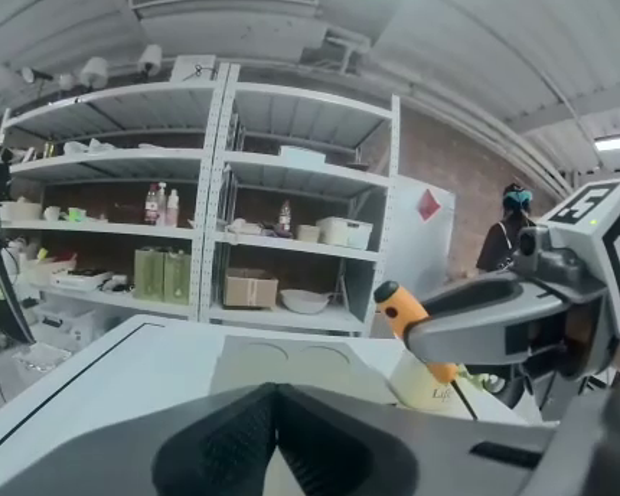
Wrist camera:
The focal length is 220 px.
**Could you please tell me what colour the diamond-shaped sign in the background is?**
The diamond-shaped sign is red.

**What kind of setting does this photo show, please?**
A workshop or storage room

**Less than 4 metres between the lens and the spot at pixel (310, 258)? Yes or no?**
Yes.

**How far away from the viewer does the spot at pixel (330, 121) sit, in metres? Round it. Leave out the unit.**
1.4

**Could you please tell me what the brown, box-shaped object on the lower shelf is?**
It is a cardboard box.

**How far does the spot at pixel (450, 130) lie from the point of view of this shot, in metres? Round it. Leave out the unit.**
2.1

